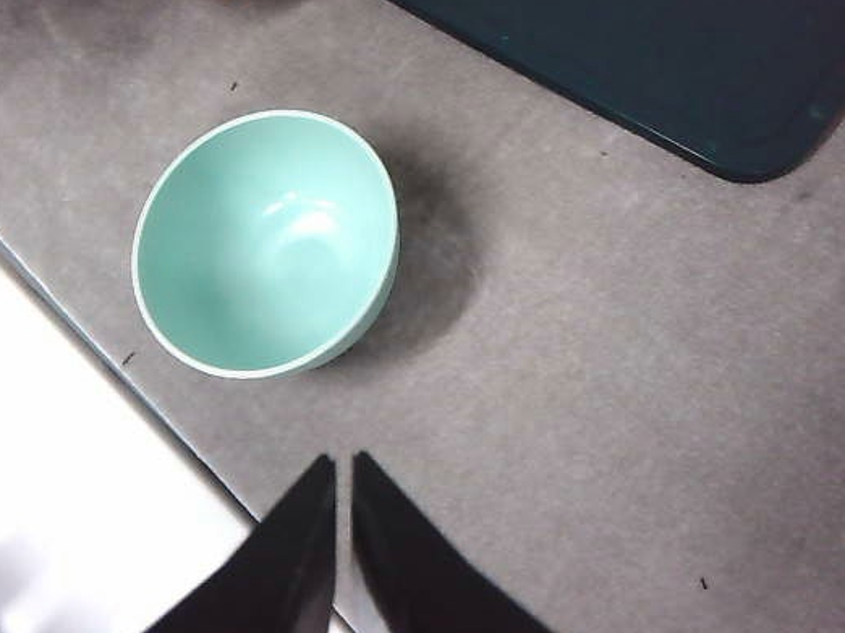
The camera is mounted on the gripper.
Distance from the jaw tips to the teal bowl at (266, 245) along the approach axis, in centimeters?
24.2cm.

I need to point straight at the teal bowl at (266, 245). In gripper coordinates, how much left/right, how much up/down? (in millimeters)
37mm to the left; 32mm down.

